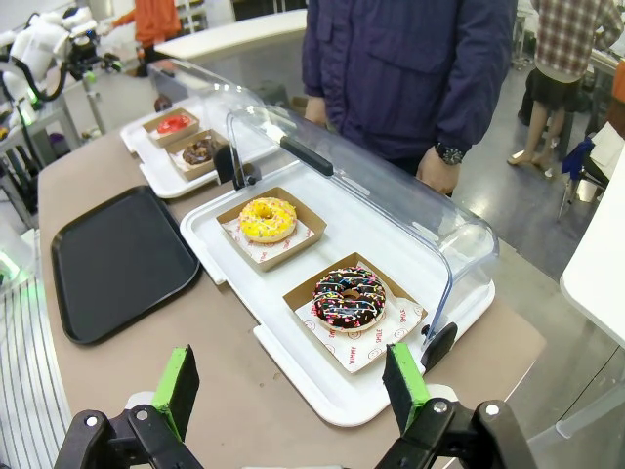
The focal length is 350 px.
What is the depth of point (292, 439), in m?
0.355
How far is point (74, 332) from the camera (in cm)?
46.0
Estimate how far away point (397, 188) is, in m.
0.377
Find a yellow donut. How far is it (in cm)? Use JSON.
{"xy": [268, 219], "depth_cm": 57.9}
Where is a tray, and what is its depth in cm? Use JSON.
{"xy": [122, 258], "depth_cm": 56.8}
